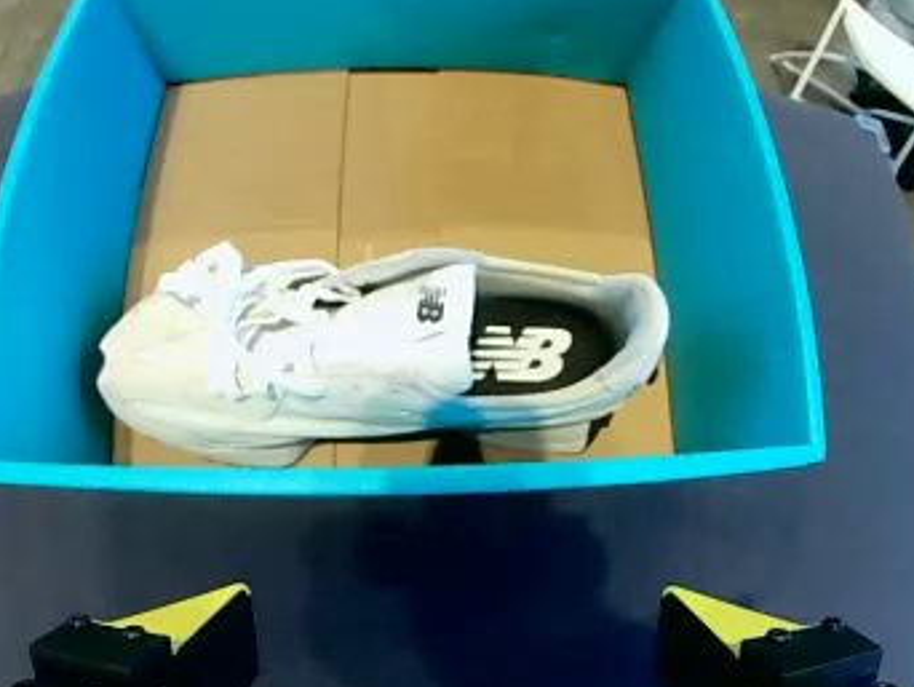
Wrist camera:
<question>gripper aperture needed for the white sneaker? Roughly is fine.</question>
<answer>79 mm</answer>
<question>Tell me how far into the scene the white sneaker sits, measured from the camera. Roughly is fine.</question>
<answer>218 mm</answer>
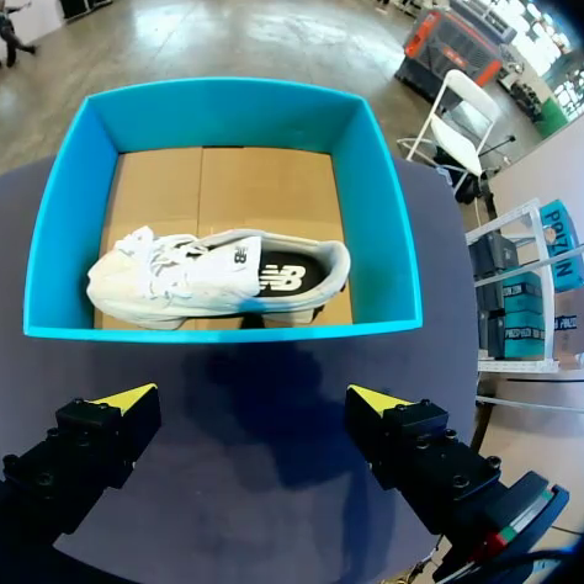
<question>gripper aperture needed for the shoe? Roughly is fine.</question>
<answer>78 mm</answer>
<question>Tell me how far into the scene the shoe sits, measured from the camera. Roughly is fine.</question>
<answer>220 mm</answer>
